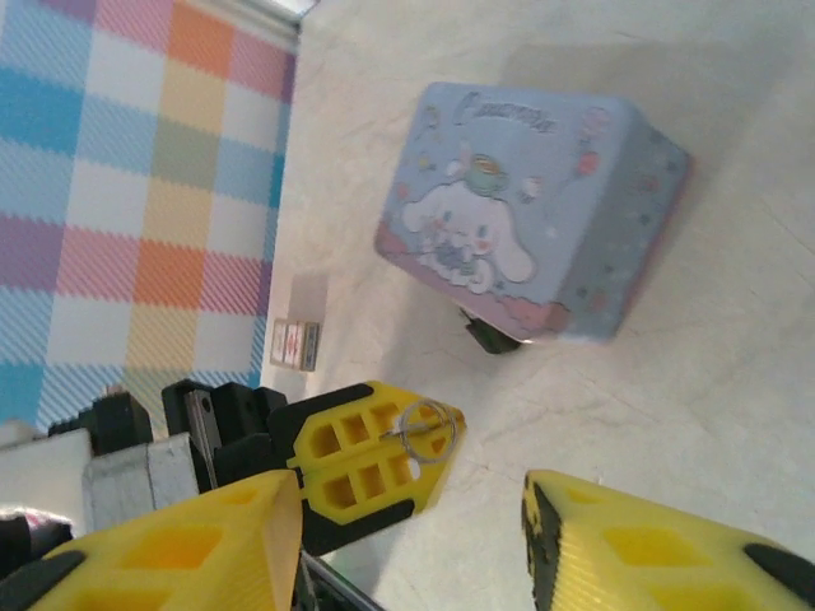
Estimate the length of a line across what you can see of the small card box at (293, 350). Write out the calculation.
True span ~ 5.9 cm
Endpoints: (291, 369), (298, 319)
Span in the image = sqrt((298 - 291)**2 + (369 - 319)**2) = 50 px
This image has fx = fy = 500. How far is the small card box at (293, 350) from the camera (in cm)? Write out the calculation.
Distance from the camera = focal length * true span / span in the image = 500 * 5.9 / 50 = 59.0 cm
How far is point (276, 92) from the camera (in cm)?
80.2
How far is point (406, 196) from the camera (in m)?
0.360
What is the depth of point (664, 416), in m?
0.274
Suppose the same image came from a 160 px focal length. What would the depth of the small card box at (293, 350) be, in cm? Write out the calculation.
Distance from the camera = focal length * true span / span in the image = 160 * 5.9 / 50 = 18.9 cm
